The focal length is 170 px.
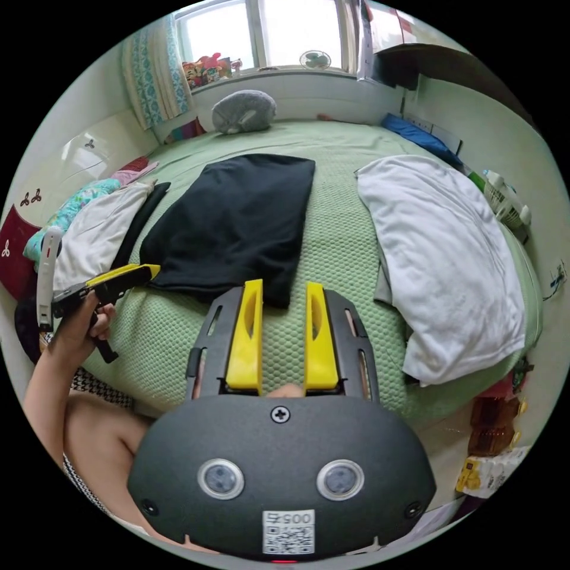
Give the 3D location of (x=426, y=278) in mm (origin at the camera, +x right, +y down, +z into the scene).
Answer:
(142, -10, 136)

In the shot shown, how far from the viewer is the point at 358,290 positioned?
18.7 centimetres

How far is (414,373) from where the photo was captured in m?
0.13

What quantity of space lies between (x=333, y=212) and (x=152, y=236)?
31.9cm

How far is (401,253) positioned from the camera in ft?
0.54

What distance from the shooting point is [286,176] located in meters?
0.30

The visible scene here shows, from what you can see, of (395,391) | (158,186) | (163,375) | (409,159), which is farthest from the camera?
(158,186)

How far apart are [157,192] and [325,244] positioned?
1.548ft

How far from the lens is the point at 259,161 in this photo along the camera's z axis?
0.33 m

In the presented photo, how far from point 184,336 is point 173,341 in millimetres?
20

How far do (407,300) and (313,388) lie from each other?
0.14 metres

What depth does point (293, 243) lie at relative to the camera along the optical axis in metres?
0.21

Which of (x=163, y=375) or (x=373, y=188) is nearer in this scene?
(x=163, y=375)

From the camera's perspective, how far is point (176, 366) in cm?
16.8

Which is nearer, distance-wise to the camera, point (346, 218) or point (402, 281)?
point (402, 281)

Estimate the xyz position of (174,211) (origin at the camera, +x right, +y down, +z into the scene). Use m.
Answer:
(-0.210, -0.144, 0.249)

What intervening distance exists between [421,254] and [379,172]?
0.673ft

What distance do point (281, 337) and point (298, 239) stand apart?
0.422ft

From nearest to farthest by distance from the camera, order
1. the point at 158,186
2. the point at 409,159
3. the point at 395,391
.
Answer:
1. the point at 395,391
2. the point at 409,159
3. the point at 158,186

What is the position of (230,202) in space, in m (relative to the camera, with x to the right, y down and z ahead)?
(-0.103, -0.154, 0.265)

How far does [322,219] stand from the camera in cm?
24.5

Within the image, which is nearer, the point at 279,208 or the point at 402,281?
the point at 402,281

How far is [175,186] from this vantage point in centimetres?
37.9
